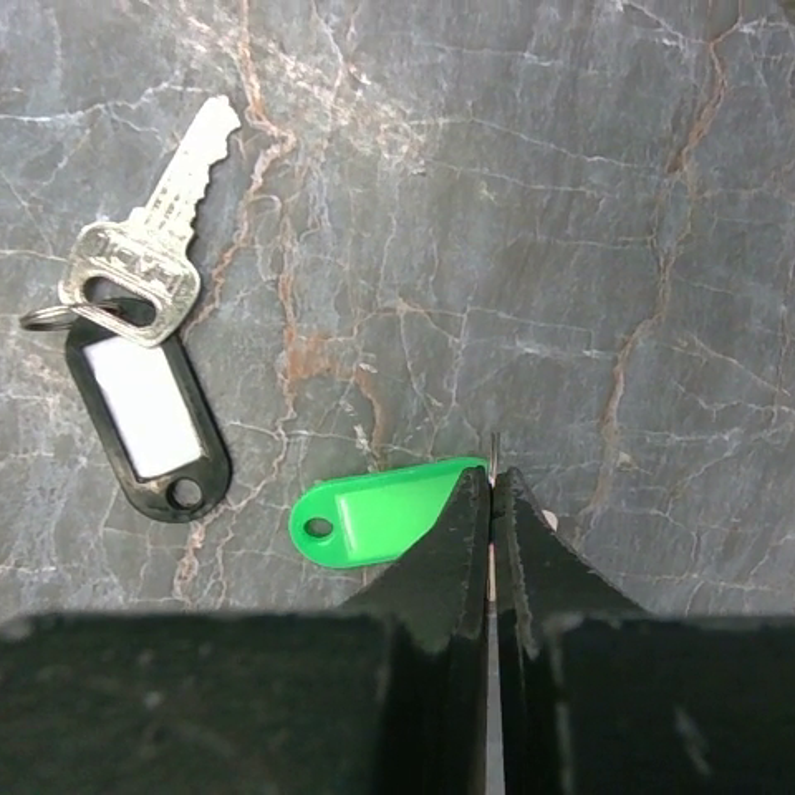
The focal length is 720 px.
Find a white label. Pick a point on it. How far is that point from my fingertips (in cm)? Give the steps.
Where the fingertips would meet: pixel (492, 480), depth: about 15.0 cm
White label: pixel (130, 368), depth: about 14.7 cm
Forward = object depth - fingertip depth = 14.7 - 15.0 = -0.3 cm
Right of the fingertips: about -7.5 cm
Down from the fingertips: about -2.3 cm
Distance = sqrt(forward^2 + right^2 + down^2) = sqrt((-0.3)^2 + (-7.5)^2 + (-2.3)^2) = 7.9 cm
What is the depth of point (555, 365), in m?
0.165
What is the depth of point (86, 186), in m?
0.144
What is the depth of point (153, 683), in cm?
3.2
